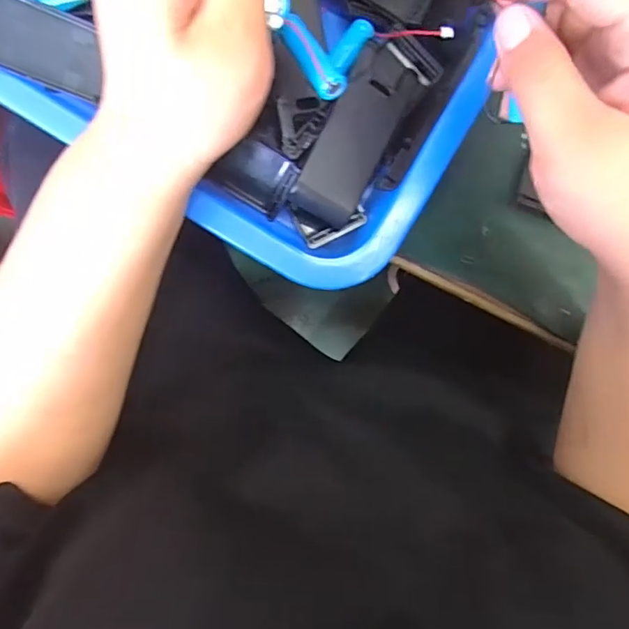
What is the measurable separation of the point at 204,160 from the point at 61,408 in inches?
6.21

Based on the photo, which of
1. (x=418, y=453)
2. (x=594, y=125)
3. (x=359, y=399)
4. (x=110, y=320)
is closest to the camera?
(x=594, y=125)

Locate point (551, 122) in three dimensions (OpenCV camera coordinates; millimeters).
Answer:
(90, -73, 193)

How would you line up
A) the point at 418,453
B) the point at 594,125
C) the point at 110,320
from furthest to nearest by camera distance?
the point at 418,453, the point at 110,320, the point at 594,125

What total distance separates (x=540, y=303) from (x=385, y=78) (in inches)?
6.73

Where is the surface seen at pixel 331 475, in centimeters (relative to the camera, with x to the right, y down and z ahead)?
(1.0, 9.6, 30.3)

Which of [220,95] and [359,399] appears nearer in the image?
[220,95]

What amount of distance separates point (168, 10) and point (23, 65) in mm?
141

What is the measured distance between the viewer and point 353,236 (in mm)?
301

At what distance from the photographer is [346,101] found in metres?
0.280

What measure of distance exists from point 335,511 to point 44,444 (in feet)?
0.549

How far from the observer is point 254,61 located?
0.201m

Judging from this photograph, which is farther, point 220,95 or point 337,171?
point 337,171

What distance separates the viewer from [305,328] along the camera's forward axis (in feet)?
3.504

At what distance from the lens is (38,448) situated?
0.934 feet

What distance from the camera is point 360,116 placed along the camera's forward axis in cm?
28.1

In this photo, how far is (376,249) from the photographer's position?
28.4 centimetres

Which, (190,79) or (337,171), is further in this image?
(337,171)

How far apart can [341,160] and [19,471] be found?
0.252 metres

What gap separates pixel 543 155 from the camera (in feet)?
0.654

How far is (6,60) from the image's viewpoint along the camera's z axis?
0.879ft

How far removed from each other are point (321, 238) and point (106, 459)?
0.663ft

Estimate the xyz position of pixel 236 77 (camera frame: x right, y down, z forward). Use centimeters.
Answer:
(-3.1, -9.4, 20.0)
